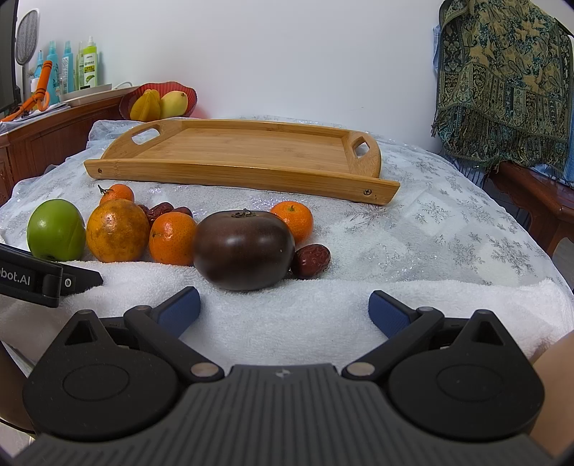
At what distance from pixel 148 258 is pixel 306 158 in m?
0.240

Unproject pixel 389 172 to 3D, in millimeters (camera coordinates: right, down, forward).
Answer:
(152, -79, 356)

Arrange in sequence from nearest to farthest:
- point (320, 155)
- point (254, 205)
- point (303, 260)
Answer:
1. point (303, 260)
2. point (254, 205)
3. point (320, 155)

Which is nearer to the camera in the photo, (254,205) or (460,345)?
(460,345)

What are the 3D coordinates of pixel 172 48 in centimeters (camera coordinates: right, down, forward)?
(-35.6, -57.6, 65.9)

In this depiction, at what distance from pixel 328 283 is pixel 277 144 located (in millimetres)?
292

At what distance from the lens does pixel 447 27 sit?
1.653 ft

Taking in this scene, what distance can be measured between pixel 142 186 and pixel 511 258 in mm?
430

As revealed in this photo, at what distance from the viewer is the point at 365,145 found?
1.377 ft

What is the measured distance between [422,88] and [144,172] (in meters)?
0.790

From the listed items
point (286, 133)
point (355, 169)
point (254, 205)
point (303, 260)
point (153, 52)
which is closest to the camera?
point (303, 260)

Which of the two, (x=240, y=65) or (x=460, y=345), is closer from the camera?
(x=460, y=345)

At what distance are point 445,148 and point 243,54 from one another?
0.625 m

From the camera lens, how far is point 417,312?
0.092 m

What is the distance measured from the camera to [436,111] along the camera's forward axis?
2.111ft

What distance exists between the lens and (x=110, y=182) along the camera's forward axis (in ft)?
0.939

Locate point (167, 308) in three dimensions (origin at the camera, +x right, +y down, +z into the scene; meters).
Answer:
(-0.048, 0.033, 0.099)

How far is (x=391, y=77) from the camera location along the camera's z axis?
2.164 feet

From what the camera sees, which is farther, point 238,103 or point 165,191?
point 238,103

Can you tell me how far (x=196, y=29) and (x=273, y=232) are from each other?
821 mm

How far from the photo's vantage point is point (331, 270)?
0.630 ft

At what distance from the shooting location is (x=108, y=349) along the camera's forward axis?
0.056 m

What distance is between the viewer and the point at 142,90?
2.148 feet
